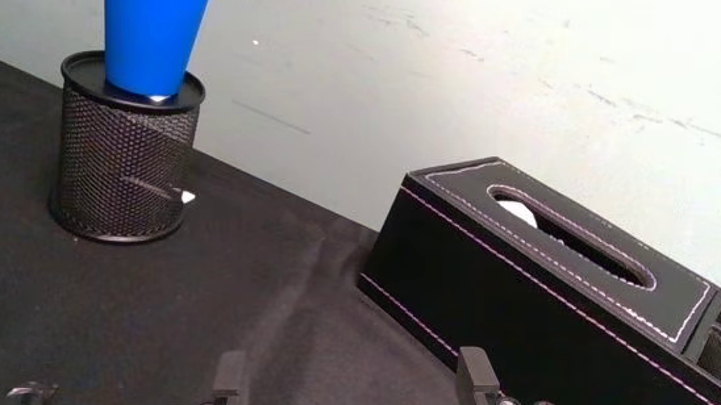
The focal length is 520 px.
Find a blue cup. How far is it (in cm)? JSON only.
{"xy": [155, 9], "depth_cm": 27.1}
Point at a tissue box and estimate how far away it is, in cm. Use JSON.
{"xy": [553, 317], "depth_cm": 27.7}
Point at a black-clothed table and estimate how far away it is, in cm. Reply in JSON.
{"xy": [290, 303], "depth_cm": 33.2}
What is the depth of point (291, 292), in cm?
34.1
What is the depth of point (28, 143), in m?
0.394
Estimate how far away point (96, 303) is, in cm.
28.2
